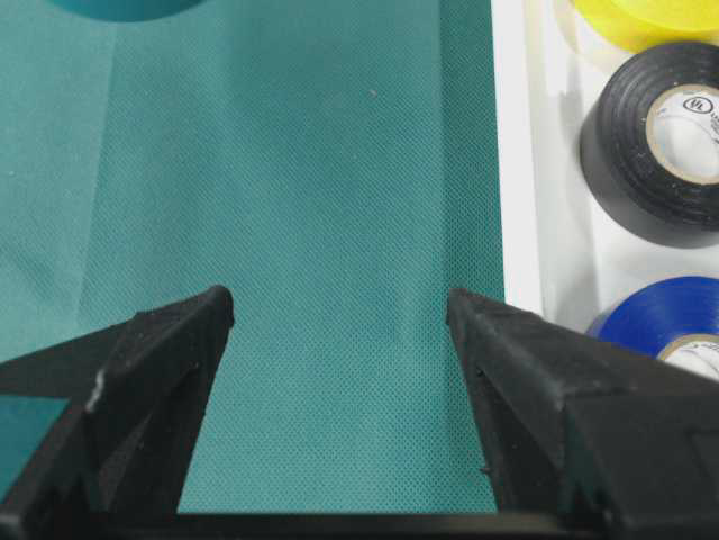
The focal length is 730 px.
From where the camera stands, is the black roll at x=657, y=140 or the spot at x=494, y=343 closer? Should be the spot at x=494, y=343.
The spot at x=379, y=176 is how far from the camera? Somewhere near 0.263 m.
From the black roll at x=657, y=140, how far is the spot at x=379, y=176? Around 0.101 m, point to point.
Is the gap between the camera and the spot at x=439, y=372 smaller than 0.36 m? yep
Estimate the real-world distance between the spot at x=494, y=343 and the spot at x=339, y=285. 0.135 m
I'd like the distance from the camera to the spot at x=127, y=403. It's about 0.098 m away.
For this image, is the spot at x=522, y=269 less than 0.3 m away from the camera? yep
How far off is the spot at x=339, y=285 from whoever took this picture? Roughly 0.252 m.
